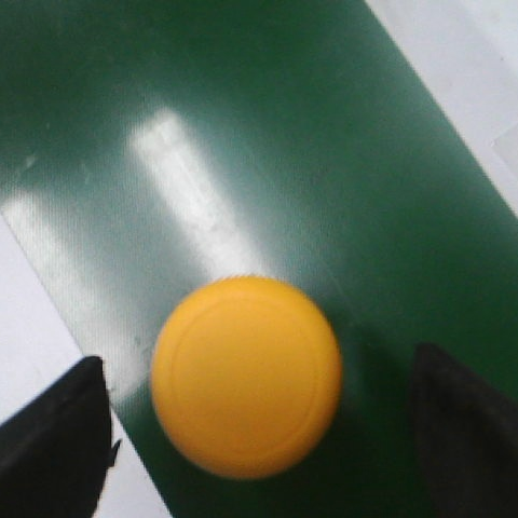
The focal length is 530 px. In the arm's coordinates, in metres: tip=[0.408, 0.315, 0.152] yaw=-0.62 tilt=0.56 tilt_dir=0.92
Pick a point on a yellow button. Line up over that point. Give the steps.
Yellow button: pixel (247, 380)
Where the gripper would land: (268, 392)
Error right in the picture ~ -0.004 m
Error up in the picture ~ 0.003 m
Picture right, in the arm's axes = (cos(yaw), sin(yaw)) = (cos(-0.62), sin(-0.62)) = (0.814, -0.581)
Picture up, in the arm's axes = (-sin(yaw), cos(yaw)) = (0.581, 0.814)
Move = error right * picture right + error up * picture up = -0.004 * (0.814, -0.581) + 0.003 * (0.581, 0.814) = (-0.002, 0.005) m
New position = tip + move = (0.408, 0.315) + (-0.002, 0.005) = (0.406, 0.320) m
Length of the move = sqrt((-0.002)**2 + 0.005**2) = 0.005 m
Lined up already (within 0.02 m)? 0.005 < 0.02, so yes
